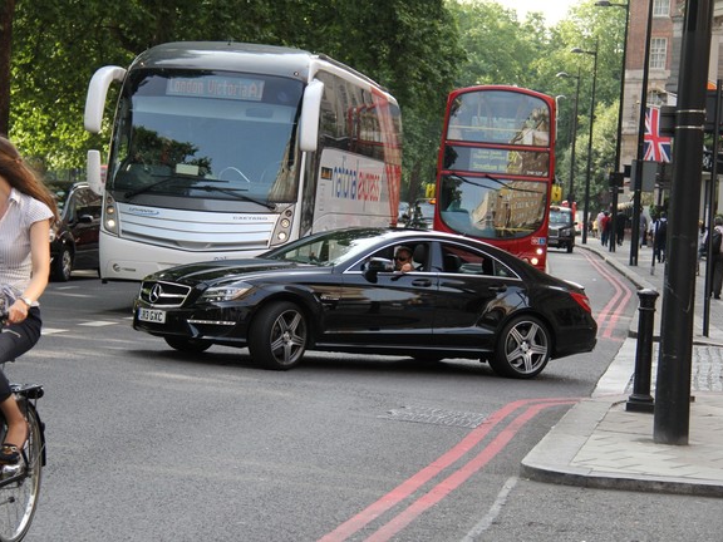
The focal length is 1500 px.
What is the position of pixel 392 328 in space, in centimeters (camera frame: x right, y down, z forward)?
(29, 54, 1414)

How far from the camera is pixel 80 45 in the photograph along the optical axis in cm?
3768

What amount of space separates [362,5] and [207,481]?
31.8 m

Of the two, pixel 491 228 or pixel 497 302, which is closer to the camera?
pixel 497 302

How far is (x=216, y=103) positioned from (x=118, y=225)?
2038 millimetres

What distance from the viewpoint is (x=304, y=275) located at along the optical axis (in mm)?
13810

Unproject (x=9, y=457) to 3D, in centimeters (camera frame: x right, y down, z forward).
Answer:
(-141, 75, 597)

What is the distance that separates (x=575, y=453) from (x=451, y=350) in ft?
17.2

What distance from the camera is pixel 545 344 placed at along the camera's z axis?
14.8 metres

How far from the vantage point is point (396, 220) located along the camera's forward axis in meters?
29.0

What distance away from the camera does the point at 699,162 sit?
9628 millimetres

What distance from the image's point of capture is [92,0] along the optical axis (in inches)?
1250

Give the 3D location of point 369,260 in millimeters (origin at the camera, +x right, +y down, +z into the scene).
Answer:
(77, -101, 14094)

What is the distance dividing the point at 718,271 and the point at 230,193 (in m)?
15.4

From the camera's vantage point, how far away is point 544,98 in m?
31.0

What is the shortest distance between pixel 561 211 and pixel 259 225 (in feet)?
154

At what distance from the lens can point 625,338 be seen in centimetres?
2141

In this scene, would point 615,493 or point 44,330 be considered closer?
point 615,493

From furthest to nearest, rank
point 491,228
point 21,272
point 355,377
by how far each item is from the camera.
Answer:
point 491,228, point 355,377, point 21,272

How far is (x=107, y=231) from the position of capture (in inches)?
757

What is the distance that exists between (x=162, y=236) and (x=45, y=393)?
823 centimetres

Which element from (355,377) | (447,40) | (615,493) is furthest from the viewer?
(447,40)

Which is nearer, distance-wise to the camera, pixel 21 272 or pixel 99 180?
pixel 21 272
